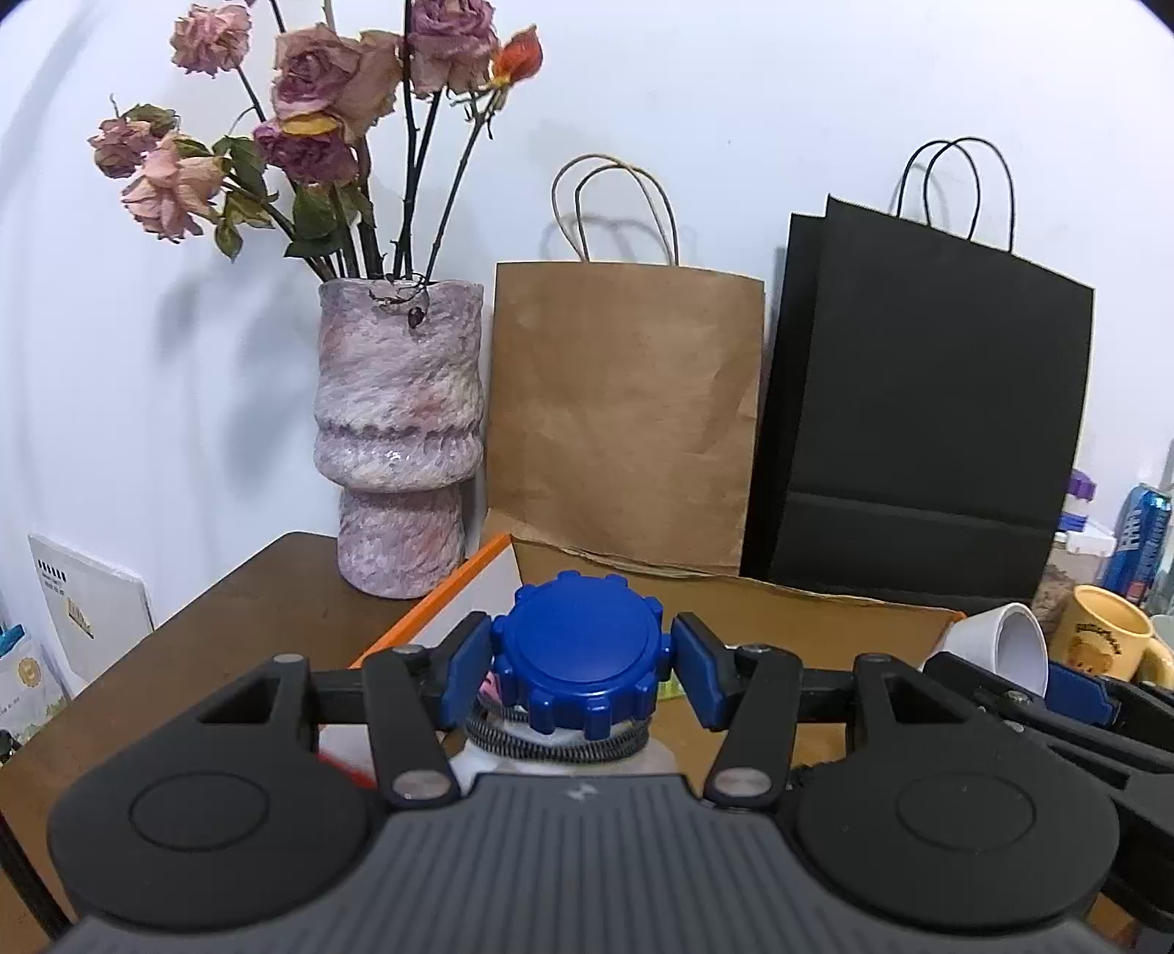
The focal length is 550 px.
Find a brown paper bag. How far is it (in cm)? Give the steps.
Position in the image: (625, 372)
Edge pixels: (492, 350), (759, 371)
Span in pixels = √((759 - 492)² + (371 - 350)²) = 268 px
True span ≈ 20.3 cm
Depth = focal length · true span / span in pixels = 550 · 20.3 / 268 = 41.7 cm
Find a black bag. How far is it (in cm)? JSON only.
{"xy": [919, 428], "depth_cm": 32.2}
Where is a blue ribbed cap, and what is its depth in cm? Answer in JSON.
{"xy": [580, 647], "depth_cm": 14.1}
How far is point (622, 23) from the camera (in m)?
0.346
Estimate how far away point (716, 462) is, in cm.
38.9
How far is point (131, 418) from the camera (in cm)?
53.1
